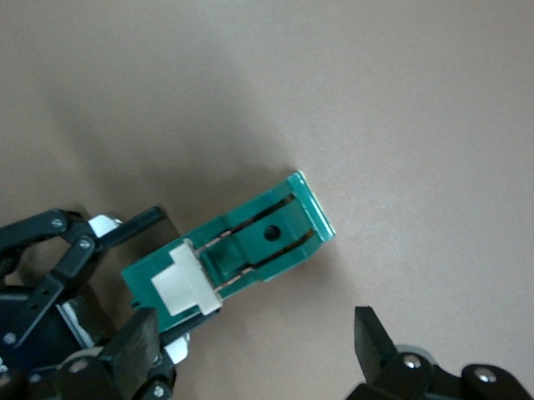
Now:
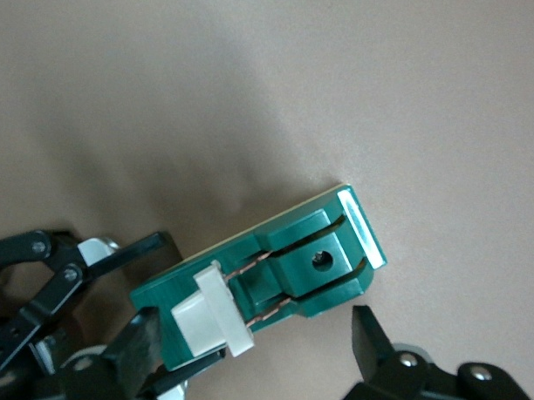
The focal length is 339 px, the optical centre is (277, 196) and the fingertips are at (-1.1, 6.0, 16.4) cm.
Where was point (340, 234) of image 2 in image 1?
[287, 210]
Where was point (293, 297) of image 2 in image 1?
[252, 265]
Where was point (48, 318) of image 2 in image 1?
[69, 281]
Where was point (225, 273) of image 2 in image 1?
[196, 248]
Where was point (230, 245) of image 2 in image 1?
[203, 225]
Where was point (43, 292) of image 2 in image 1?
[63, 260]
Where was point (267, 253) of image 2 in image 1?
[229, 230]
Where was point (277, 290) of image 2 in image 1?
[240, 261]
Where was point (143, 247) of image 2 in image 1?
[143, 219]
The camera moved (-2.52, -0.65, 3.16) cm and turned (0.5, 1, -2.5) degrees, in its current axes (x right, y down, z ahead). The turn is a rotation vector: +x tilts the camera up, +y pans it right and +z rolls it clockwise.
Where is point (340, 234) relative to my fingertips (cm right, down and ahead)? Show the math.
In image 1: (287, 210)
Lens distortion: small
Without the rotation = (287, 210) rotated by (-0.5, -1, 2.5) degrees = (280, 213)
Disparity in x = 280 - 340 = -60 px
Pixels from centre = 280 - 277 = 3 px
Depth = (focal length * move right - pixels from centre * move ahead) / disparity = (339 * (-2.52) - 3 * 3.16) / (-60) = (-854.28 - 9.48) / (-60) = -863.76 / (-60) = 14.4 cm
Right of the camera = (x - centre x) * depth / focal length = (340 - 277) * 14.4 / 339 = 2.7 cm
Down from the camera = (y - centre y) * depth / focal length = (234 - 196) * 14.4 / 339 = 1.6 cm
From the fingertips = (right, down, depth) - fingertips = (2.7, 1.6, 14.4) - (-1.1, 6.0, 16.4) = (3.8, -4.4, -2.0) cm
Between the fingers? no
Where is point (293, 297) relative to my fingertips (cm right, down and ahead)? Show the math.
In image 1: (252, 265)
Lens distortion: small
Without the rotation = (252, 265) rotated by (-0.5, -1, 2.5) degrees = (243, 267)
Disparity in x = 243 - 293 = -50 px
Pixels from centre = 243 - 277 = -34 px
Depth = (focal length * move right - pixels from centre * move ahead) / disparity = (339 * (-2.52) - (-34) * 3.16) / (-50) = (-854.28 - (-107.44)) / (-50) = -746.84 / (-50) = 14.9 cm
Right of the camera = (x - centre x) * depth / focal length = (293 - 277) * 14.9 / 339 = 0.7 cm
Down from the camera = (y - centre y) * depth / focal length = (297 - 196) * 14.9 / 339 = 4.4 cm
From the fingertips = (right, down, depth) - fingertips = (0.7, 4.4, 14.9) - (-1.1, 6.0, 16.4) = (1.8, -1.6, -1.5) cm
Between the fingers? maybe
